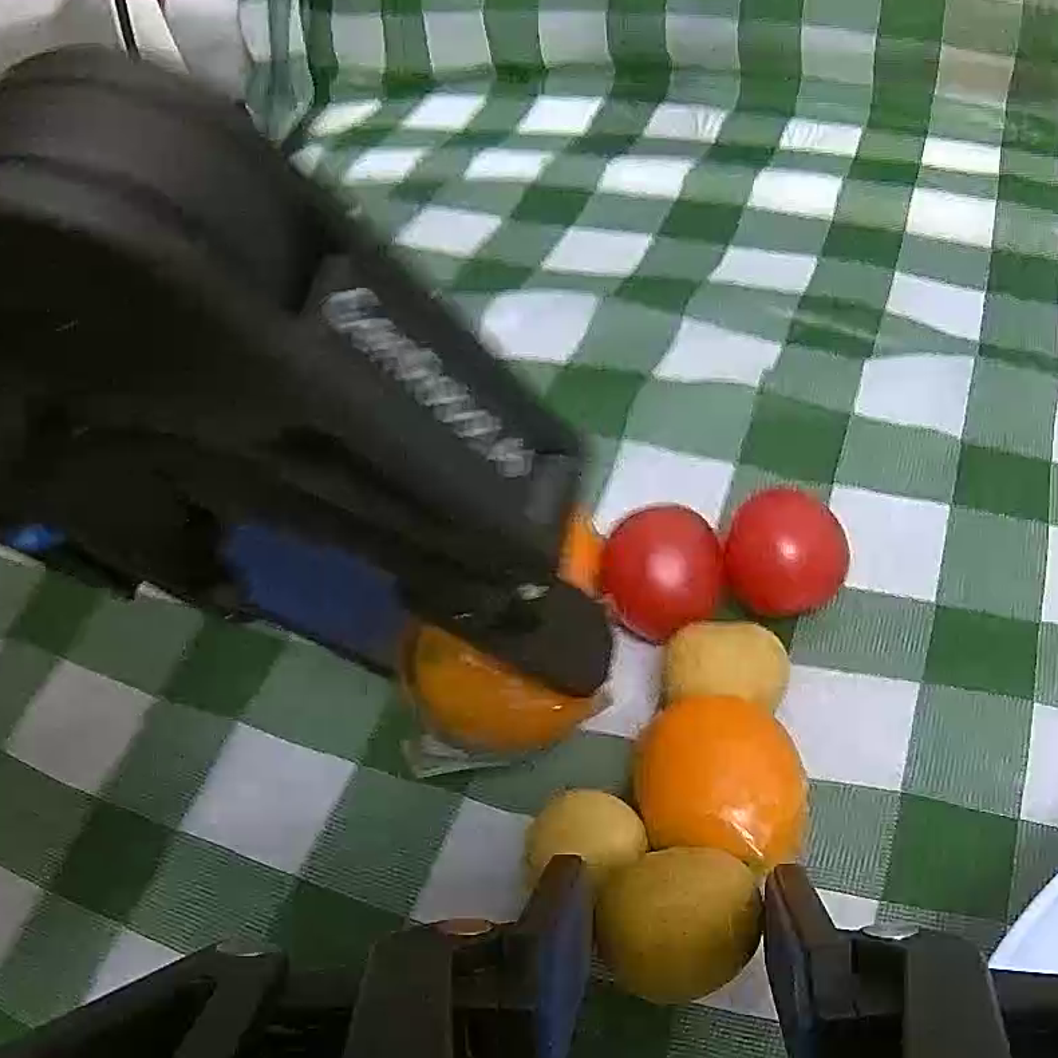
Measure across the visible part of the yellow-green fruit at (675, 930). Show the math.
Actual size ~ 2.4 cm
Edge pixels: (665, 1006), (687, 847)
Apparent size = sqrt((687 - 665)**2 + (1006 - 847)**2) = 161 px
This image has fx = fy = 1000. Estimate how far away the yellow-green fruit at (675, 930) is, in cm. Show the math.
Depth = focal length * actual size / apparent size = 1000 * 2.4 / 161 = 14.9 cm
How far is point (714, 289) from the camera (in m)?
0.33
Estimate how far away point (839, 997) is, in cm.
9.8
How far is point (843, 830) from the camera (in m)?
0.22
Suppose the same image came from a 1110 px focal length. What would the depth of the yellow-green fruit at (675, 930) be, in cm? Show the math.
Depth = focal length * actual size / apparent size = 1110 * 2.4 / 161 = 16.5 cm
